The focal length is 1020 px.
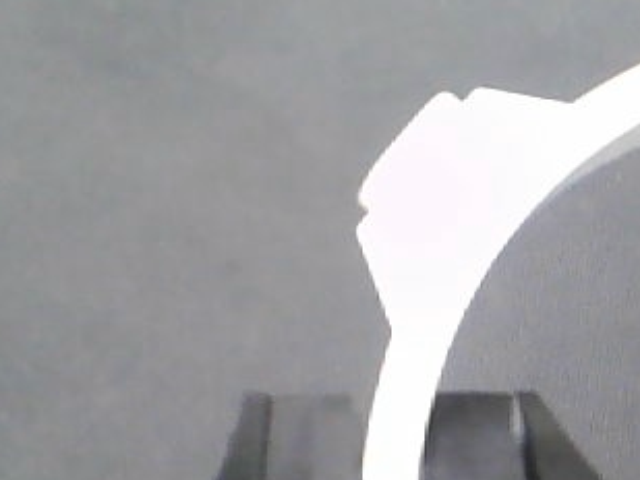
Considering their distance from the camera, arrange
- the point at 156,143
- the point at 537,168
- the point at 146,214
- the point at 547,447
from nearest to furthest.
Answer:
1. the point at 547,447
2. the point at 537,168
3. the point at 146,214
4. the point at 156,143

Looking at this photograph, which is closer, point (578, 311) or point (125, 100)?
point (578, 311)

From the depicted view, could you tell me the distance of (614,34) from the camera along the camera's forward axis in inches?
28.04

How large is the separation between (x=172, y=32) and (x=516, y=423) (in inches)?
26.39

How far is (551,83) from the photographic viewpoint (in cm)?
67.5

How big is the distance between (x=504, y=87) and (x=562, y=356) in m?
0.230

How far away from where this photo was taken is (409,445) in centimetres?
10.9

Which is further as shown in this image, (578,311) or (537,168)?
(578,311)

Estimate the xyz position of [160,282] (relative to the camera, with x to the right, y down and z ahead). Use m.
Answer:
(-0.086, 0.023, 0.563)

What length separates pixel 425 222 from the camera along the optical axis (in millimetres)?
141

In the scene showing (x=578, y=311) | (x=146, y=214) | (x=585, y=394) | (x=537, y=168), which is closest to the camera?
(x=537, y=168)

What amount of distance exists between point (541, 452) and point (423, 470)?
0.054 ft

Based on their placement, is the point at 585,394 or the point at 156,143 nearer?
the point at 585,394

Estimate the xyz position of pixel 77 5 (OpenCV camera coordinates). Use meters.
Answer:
(-0.180, -0.176, 0.773)

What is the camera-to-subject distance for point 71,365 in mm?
525

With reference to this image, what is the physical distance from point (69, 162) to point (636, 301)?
34.7 cm

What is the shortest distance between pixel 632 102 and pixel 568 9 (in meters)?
0.646

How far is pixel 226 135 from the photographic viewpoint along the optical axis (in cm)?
65.4

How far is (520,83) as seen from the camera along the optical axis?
2.218 ft

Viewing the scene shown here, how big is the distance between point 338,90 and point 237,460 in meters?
0.592

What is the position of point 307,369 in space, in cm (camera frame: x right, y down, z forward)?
(-0.6, 6.5, 51.5)

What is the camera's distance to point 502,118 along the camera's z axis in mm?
139

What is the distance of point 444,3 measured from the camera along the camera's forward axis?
2.468 ft
